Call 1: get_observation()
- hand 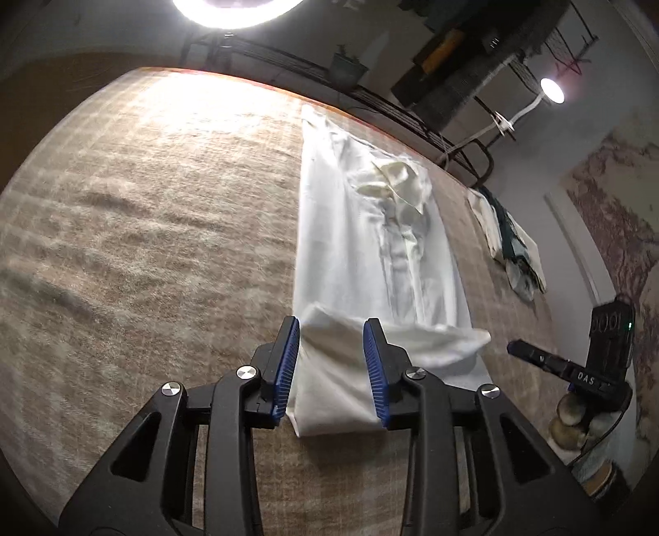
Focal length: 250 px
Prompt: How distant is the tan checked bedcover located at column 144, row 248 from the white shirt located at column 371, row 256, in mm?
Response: 201

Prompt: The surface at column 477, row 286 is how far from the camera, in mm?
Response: 335

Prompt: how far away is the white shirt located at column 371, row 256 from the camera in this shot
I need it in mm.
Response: 245

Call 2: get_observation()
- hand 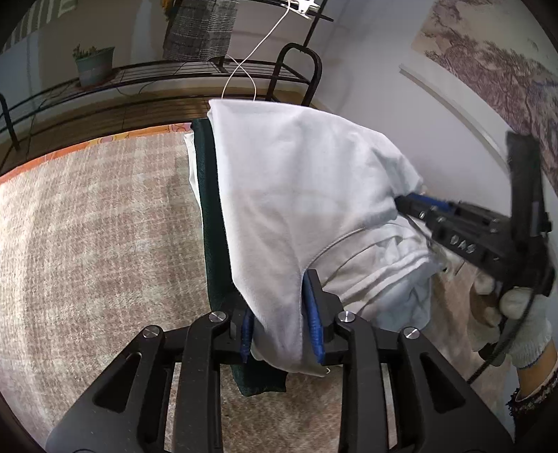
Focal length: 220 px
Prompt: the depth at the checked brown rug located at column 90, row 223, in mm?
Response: 123

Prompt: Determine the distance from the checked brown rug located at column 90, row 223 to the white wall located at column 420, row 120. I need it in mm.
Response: 1008

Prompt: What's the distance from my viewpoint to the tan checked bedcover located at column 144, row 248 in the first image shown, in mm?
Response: 155

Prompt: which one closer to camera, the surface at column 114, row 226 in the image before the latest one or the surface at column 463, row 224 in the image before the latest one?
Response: surface at column 114, row 226 in the image before the latest one

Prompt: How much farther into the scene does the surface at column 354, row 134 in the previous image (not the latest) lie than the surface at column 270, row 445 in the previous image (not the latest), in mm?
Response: 263

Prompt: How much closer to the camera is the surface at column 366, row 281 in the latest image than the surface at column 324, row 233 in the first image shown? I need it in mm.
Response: 100

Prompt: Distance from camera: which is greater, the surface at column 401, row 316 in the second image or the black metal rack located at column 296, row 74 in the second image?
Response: black metal rack located at column 296, row 74 in the second image

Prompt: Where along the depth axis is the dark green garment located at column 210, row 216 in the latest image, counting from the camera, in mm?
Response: 130

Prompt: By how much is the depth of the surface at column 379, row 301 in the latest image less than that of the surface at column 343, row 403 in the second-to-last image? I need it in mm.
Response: 29

